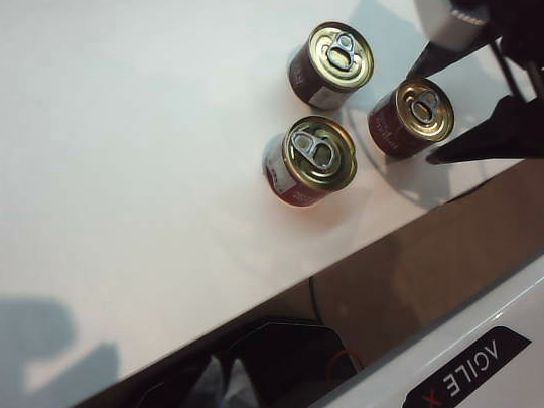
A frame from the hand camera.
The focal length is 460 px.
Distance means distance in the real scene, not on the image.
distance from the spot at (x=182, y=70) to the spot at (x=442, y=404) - 296 mm
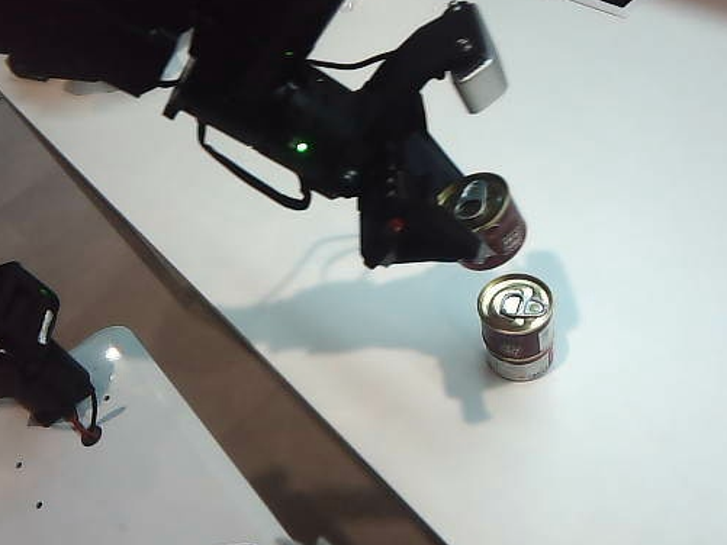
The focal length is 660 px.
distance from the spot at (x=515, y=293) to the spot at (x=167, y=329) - 1405 mm
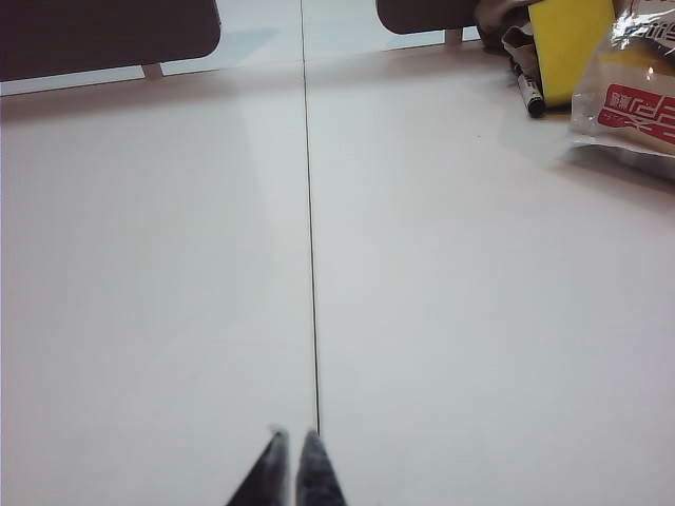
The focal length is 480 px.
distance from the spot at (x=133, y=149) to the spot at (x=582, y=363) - 430 mm
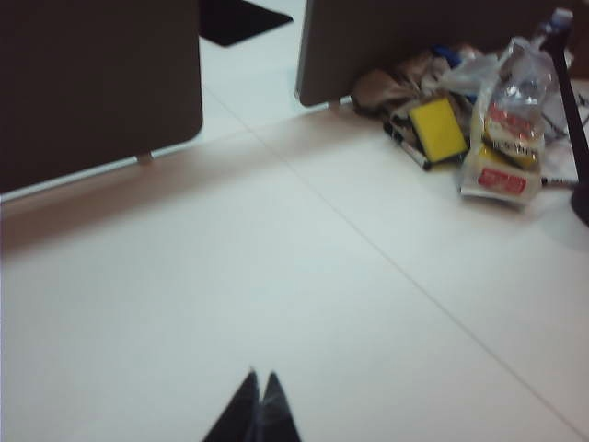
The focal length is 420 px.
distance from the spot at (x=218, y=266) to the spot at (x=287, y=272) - 91 mm
